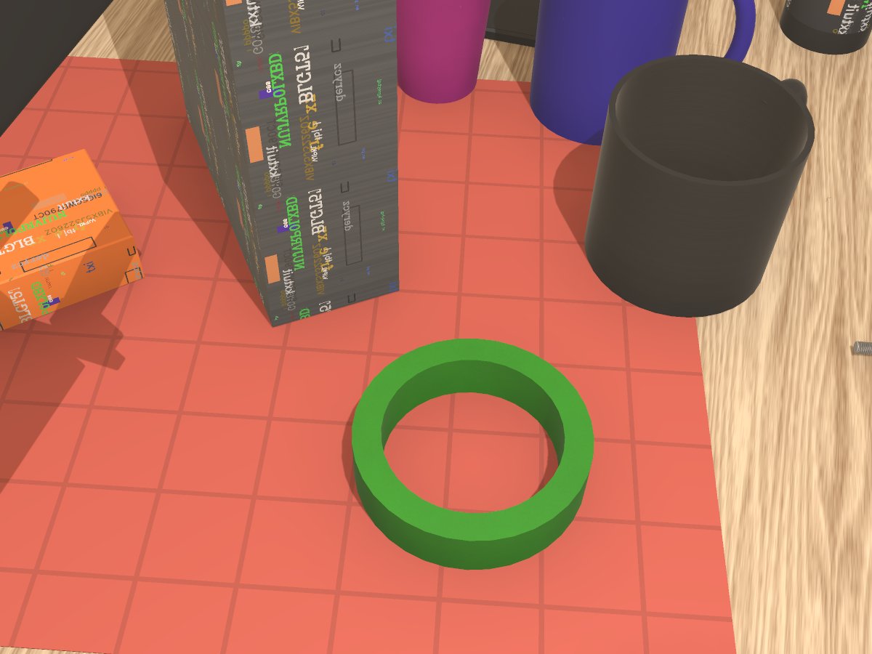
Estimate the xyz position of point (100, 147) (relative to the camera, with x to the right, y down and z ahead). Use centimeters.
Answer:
(-18.4, -9.8, 58.2)

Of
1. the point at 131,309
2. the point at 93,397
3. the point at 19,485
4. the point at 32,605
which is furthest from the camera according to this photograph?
the point at 131,309

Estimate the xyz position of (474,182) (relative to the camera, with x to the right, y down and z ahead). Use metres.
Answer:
(0.021, -0.078, 0.571)

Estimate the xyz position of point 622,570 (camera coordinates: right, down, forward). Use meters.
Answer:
(0.075, 0.098, 0.426)

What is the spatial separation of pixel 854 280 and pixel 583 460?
19.7 centimetres

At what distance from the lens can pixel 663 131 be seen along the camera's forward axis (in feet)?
1.76

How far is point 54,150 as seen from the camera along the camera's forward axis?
580 millimetres

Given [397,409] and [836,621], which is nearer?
[836,621]

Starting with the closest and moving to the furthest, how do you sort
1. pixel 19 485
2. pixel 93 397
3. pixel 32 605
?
1. pixel 32 605
2. pixel 19 485
3. pixel 93 397

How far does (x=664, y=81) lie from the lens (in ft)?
1.68

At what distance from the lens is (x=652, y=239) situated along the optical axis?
481 mm

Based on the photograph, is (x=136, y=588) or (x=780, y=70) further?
(x=780, y=70)

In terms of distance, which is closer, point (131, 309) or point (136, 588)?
point (136, 588)

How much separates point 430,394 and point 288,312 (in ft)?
0.26

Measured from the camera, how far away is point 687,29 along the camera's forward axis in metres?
0.67

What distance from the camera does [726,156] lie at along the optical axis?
53.9 centimetres

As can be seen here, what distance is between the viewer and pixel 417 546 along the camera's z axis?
0.42 metres

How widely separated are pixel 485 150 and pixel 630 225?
130 millimetres

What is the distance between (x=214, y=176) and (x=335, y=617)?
0.25 m

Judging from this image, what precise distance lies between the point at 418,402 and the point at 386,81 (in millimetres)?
142

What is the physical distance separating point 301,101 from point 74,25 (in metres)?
0.21

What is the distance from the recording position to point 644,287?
19.87 inches

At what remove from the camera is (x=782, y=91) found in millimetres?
491
